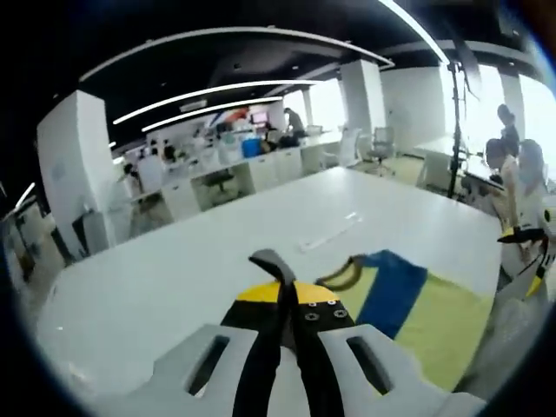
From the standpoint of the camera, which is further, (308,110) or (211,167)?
(308,110)

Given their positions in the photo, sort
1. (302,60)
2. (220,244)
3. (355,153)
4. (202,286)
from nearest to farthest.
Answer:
(202,286)
(220,244)
(355,153)
(302,60)

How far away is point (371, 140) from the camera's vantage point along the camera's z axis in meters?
3.463

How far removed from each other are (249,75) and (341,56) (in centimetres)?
250.1

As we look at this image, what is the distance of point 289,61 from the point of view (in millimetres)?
3498

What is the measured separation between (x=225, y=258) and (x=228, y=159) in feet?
6.552

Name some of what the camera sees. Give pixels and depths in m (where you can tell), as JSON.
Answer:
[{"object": "grey sleeve", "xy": [271, 262], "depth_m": 0.116}, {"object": "blue sleeve", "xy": [391, 291], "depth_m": 0.345}, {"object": "shirt", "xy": [426, 321]}]

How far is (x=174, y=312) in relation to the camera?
370 mm

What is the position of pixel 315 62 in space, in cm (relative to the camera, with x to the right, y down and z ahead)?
(80.3, -369.3, 374.5)

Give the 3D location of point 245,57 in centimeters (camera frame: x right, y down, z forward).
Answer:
(-83.5, -307.0, 290.4)

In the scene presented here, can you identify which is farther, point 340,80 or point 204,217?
point 340,80

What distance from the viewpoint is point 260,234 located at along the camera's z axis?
68.4 cm

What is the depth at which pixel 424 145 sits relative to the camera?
195.5 centimetres

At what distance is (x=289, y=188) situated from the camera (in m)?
1.089

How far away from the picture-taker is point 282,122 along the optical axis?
694.5 centimetres

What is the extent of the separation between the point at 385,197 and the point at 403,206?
0.374 ft

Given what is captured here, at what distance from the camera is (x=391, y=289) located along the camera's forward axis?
0.350 metres

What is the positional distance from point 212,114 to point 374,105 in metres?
6.043
